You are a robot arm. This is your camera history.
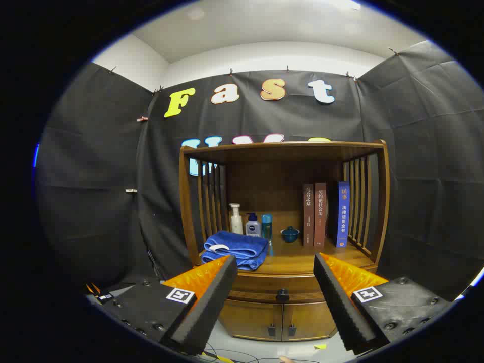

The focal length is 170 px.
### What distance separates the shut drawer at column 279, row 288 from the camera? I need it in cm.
Somewhere near 35.5 cm.

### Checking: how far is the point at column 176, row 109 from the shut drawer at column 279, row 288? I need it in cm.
About 155.5 cm apart.

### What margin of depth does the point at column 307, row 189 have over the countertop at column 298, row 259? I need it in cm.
by 9.5 cm

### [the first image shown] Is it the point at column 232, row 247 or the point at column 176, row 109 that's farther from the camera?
The point at column 176, row 109 is farther.

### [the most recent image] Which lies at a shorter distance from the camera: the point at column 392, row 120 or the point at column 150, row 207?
The point at column 392, row 120, by the look of it.

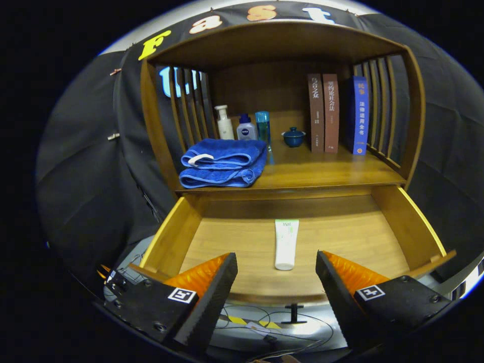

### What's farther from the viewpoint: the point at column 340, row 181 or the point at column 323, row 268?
Looks like the point at column 340, row 181.

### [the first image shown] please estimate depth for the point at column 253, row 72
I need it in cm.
Looks like 117.5 cm.

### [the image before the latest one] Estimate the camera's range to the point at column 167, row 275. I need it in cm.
I'd estimate 116.1 cm.

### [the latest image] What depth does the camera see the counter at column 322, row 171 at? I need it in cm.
Roughly 33.1 cm from the viewpoint.

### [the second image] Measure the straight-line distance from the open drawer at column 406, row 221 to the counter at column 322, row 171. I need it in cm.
Best guess: 23.3 cm.

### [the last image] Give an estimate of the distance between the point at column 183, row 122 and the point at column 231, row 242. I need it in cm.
Roughly 38.2 cm in a straight line.

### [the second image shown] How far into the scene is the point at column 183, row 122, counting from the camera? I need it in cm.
Depth: 42.2 cm.

